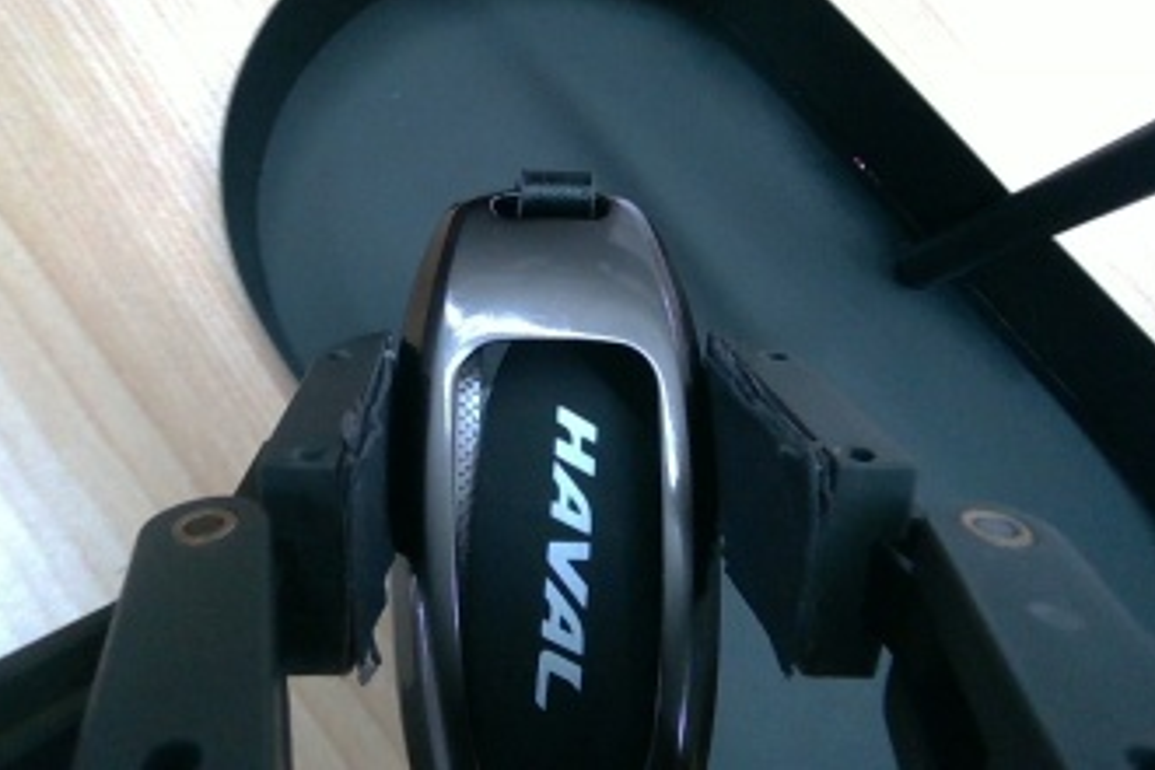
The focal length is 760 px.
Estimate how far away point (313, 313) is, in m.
0.190
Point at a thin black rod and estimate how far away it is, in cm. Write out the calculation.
Pixel: (1076, 176)
Opposite edges: (1057, 173), (1083, 223)
Apparent size = sqrt((1083 - 1057)^2 + (223 - 173)^2) = 56 px
Actual size: about 1.1 cm
Depth = focal length * actual size / apparent size = 760 * 1.1 / 56 = 14.9 cm
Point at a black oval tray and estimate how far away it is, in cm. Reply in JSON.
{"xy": [323, 155], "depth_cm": 19.7}
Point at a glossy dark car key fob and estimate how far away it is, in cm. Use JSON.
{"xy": [551, 456], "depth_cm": 8.3}
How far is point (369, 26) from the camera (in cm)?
20.5
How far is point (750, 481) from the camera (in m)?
0.078
